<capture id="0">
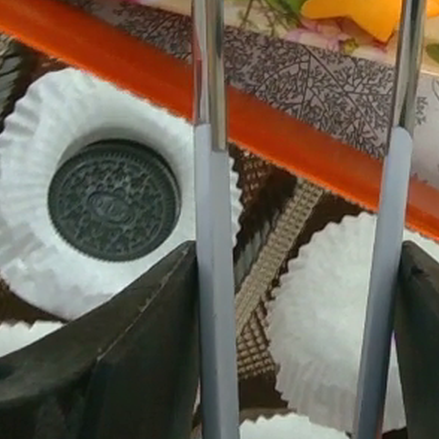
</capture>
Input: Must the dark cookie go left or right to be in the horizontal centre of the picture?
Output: Right
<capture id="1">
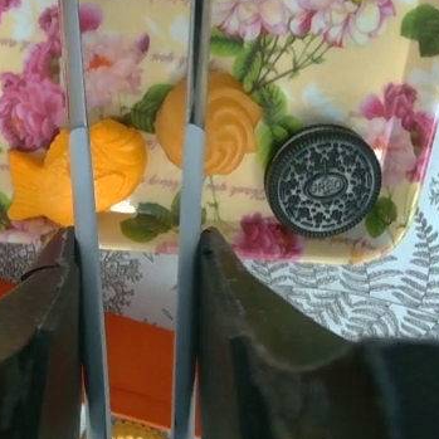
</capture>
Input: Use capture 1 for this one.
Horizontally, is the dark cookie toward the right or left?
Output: Right
